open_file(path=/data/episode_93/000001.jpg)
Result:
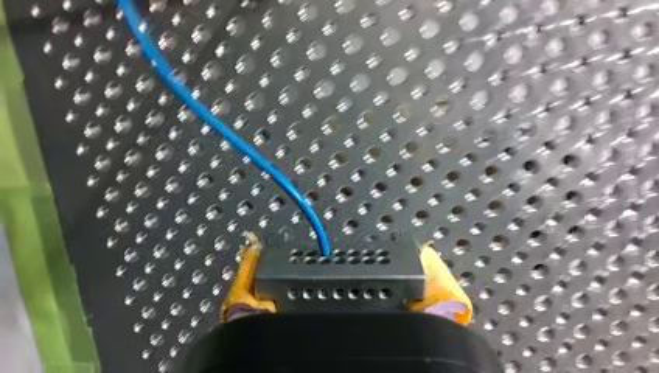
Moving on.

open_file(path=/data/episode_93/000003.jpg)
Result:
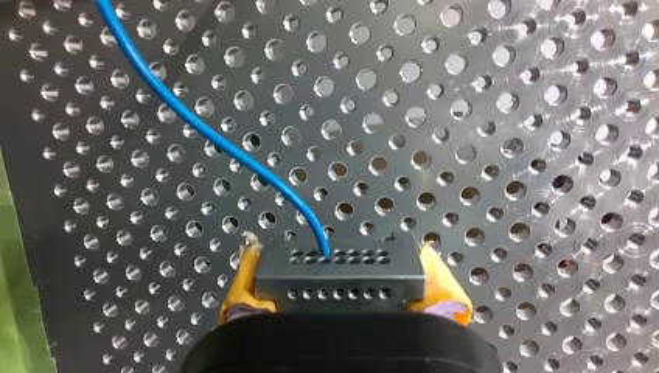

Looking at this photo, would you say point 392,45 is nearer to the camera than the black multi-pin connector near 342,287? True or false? False
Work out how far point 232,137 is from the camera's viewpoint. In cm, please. Maybe 23.0 cm.
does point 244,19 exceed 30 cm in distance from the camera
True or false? False
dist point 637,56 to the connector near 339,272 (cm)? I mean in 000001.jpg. I get 20.6 cm.
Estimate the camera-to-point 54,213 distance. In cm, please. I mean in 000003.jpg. I'd estimate 25.5 cm.
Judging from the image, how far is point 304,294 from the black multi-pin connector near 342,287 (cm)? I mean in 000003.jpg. They're about 1.0 cm apart.
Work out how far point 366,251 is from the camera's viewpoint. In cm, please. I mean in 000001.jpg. The camera is 13.0 cm from point 366,251.
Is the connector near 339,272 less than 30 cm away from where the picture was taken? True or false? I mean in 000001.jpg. True
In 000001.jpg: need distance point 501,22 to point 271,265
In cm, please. Looks like 18.3 cm.
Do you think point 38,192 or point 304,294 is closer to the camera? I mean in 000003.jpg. Point 304,294 is the nearer one.
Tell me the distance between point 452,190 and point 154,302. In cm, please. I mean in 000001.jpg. Roughly 19.8 cm in a straight line.
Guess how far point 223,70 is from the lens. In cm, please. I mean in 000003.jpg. It's 22.3 cm away.
